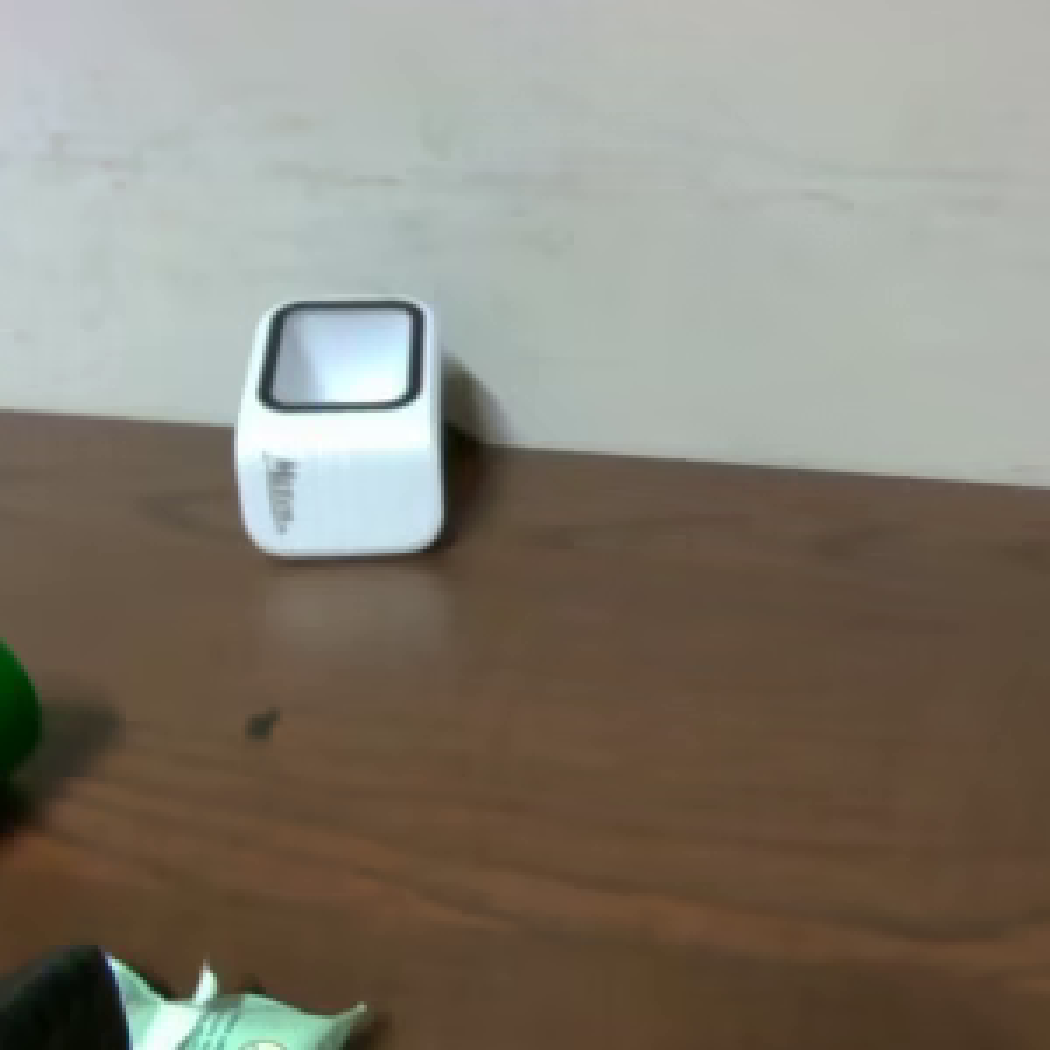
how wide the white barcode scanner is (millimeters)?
~87 mm
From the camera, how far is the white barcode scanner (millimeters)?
~488 mm
